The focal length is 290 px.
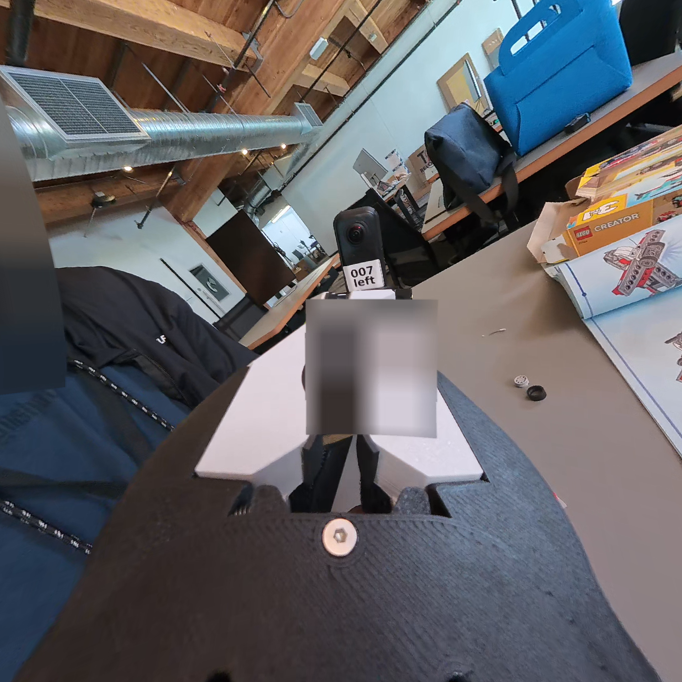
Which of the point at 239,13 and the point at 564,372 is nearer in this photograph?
the point at 564,372

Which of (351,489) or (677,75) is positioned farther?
(677,75)

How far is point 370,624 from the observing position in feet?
0.136

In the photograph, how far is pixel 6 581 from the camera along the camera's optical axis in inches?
7.43

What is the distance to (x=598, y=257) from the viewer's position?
26.8 cm

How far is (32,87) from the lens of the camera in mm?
1820

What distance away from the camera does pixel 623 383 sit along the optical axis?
0.228 meters

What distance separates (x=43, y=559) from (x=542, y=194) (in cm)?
131.5

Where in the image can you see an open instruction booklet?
[635, 324]

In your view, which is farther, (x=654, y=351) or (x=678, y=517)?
(x=654, y=351)

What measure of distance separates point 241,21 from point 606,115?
472.3 centimetres

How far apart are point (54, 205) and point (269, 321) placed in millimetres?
3582

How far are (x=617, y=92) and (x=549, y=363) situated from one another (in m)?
1.037

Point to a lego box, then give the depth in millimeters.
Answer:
[609, 228], 336 millimeters

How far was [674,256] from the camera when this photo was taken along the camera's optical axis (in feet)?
0.755

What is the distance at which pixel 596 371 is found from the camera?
25.0cm

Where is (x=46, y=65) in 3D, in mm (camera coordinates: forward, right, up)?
(2482, -2560, 2393)

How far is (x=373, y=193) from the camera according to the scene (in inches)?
52.42

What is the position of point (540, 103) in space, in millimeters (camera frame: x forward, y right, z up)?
(859, 598, 711)

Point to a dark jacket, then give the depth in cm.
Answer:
(129, 331), 35.2 cm

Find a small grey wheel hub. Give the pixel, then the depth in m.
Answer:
(520, 380), 0.286 m
